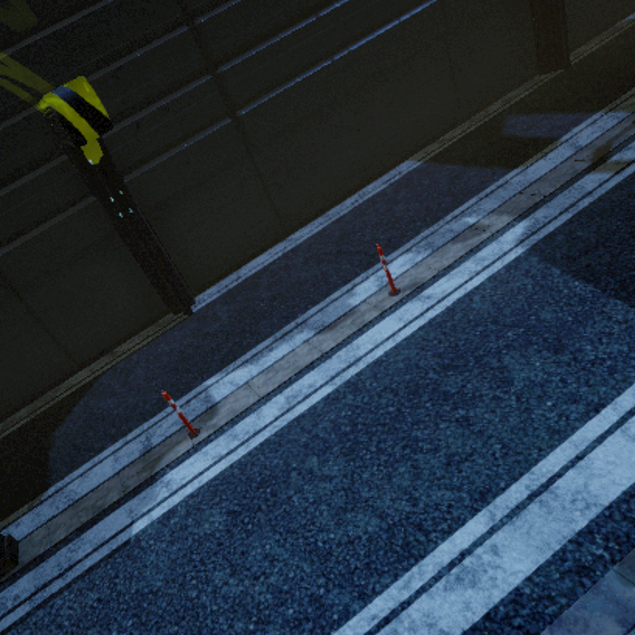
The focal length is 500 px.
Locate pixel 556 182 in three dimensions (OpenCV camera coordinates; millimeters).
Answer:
(4323, -2438, 9679)

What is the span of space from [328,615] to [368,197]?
986cm

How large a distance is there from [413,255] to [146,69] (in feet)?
21.0

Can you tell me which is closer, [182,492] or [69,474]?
[182,492]

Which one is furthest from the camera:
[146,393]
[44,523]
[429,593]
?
[146,393]

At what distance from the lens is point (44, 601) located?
6001mm

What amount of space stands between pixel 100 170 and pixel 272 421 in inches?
209

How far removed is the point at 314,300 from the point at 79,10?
7.06m

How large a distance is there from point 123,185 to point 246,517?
271 inches

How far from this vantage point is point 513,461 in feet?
17.6

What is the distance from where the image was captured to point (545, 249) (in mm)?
8186

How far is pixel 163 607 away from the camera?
535 cm

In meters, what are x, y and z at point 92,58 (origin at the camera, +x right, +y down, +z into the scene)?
(-4.29, -4.89, 9.29)

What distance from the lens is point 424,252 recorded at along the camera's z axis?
31.2ft

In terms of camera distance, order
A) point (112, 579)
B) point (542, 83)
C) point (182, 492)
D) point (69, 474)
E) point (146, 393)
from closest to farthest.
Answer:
point (112, 579)
point (182, 492)
point (69, 474)
point (146, 393)
point (542, 83)

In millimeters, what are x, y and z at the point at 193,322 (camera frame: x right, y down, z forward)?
(-2786, 128, 10810)

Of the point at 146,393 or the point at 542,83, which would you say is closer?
the point at 146,393

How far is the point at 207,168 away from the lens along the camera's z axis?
1101 cm

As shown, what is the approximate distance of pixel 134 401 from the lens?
9093 mm

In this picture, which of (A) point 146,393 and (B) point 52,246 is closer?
(A) point 146,393

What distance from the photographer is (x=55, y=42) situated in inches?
351

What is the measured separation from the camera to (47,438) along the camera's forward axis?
9179 mm

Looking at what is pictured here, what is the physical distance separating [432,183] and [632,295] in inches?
234
